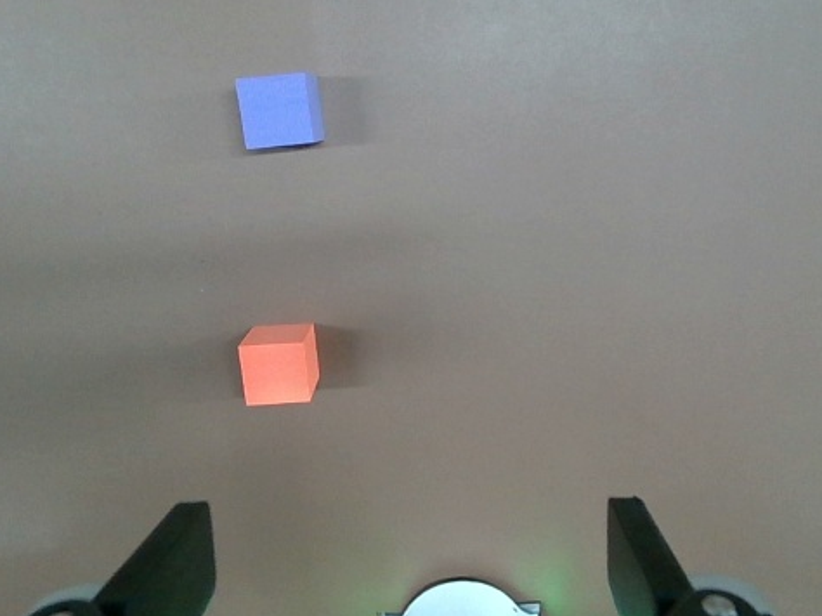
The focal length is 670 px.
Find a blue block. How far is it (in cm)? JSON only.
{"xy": [280, 106], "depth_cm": 57.1}
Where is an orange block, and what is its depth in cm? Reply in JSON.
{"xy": [280, 363], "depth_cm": 62.9}
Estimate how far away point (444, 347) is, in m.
0.69
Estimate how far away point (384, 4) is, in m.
0.61
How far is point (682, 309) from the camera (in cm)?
68.3
